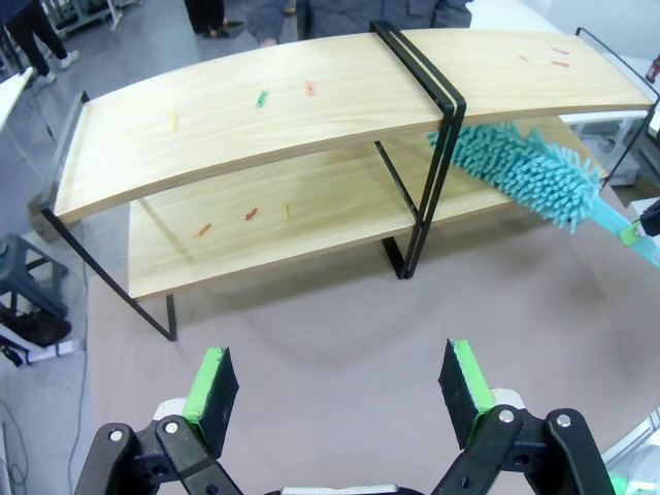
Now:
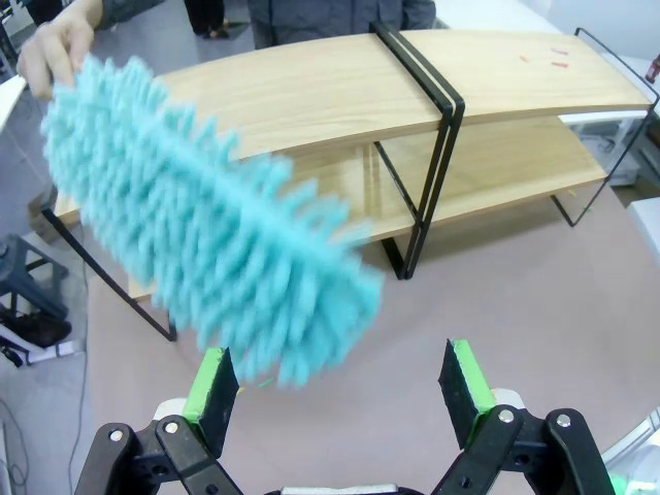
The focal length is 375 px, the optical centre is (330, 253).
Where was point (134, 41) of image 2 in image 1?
[135, 40]
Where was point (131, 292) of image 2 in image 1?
[131, 291]
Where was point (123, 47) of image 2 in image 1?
[123, 47]
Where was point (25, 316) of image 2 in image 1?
[24, 315]
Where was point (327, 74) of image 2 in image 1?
[328, 73]
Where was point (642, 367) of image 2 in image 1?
[642, 367]
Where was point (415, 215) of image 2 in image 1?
[415, 214]
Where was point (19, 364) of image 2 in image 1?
[18, 363]
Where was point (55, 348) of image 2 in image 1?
[54, 347]
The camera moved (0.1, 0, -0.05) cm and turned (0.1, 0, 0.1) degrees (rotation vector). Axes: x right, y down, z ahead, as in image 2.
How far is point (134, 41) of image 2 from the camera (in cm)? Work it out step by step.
In image 1: (135, 40)
Lens distortion: too large to triangulate
Estimated depth: about 242.1 cm
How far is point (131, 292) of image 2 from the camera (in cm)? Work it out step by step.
In image 1: (131, 291)
Lens distortion: too large to triangulate
Estimated depth: about 45.0 cm
